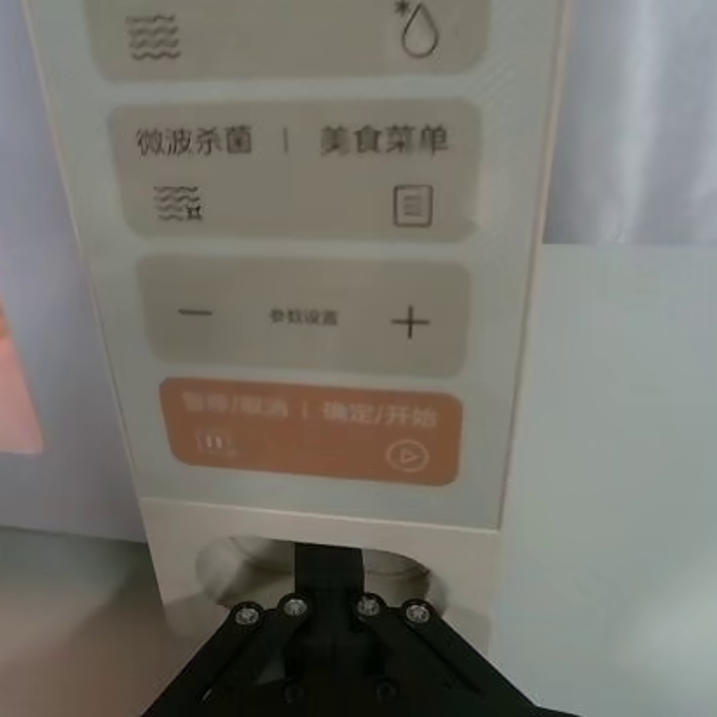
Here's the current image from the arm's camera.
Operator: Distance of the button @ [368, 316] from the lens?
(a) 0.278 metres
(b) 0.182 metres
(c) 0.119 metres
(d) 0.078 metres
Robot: c
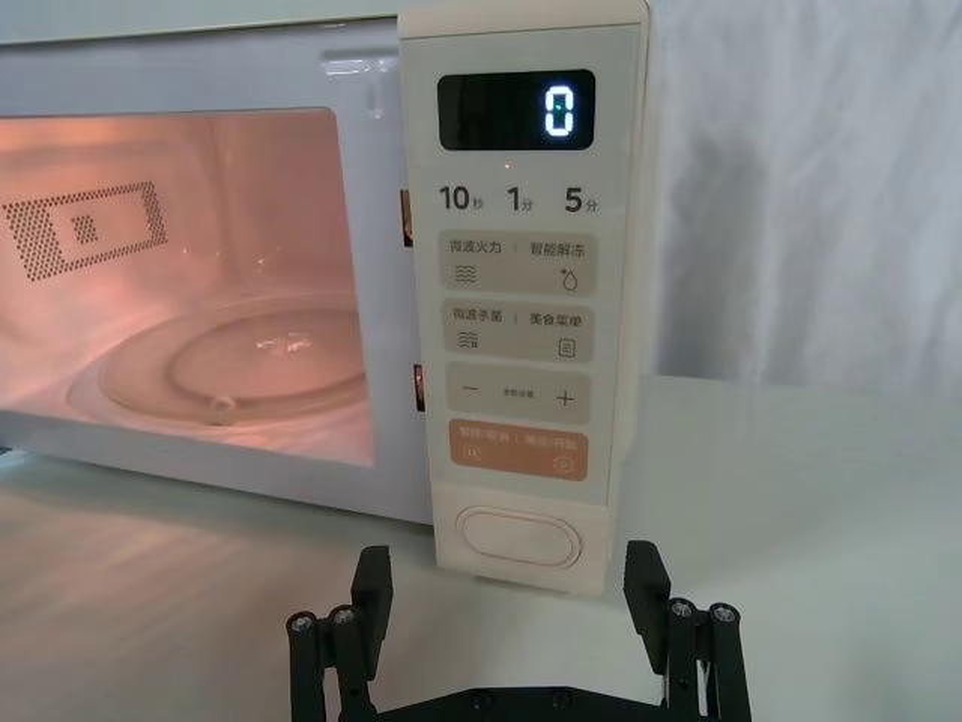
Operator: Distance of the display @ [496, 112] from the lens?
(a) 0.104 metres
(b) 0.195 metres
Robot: b
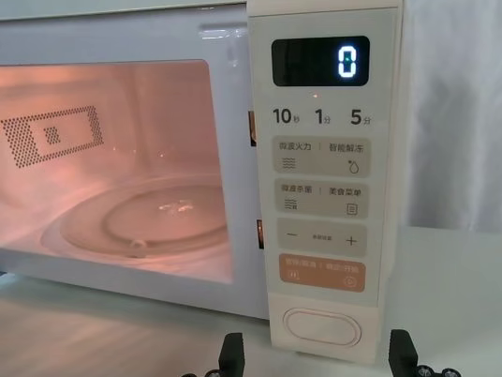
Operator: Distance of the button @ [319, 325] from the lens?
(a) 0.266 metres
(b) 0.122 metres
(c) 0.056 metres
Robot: a
